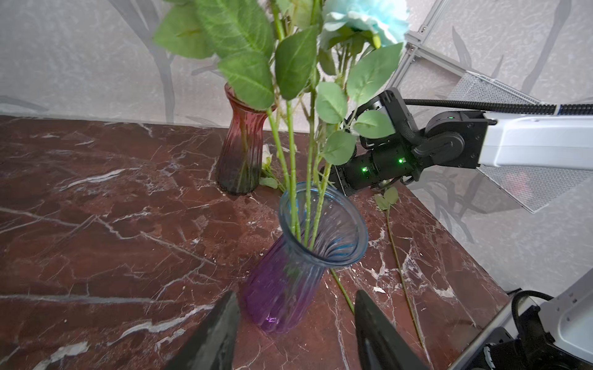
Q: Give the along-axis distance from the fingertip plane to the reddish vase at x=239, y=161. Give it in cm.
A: The reddish vase at x=239, y=161: 35.7 centimetres.
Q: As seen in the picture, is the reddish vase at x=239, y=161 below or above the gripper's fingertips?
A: The reddish vase at x=239, y=161 appears above the gripper's fingertips in the picture.
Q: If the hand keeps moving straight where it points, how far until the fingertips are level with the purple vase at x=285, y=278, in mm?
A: The purple vase at x=285, y=278 is 122 millimetres ahead.
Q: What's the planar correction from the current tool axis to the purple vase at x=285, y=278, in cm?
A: The in-plane displacement from the gripper axis to the purple vase at x=285, y=278 amounts to 1.1 centimetres to the left and 12.7 centimetres down.
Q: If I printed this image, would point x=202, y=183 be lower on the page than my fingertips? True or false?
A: False.
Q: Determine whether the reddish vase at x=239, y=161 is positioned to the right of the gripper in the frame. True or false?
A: false
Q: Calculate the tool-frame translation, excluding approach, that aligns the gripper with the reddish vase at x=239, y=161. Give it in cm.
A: Move 11.4 centimetres to the left and 6.9 centimetres down.
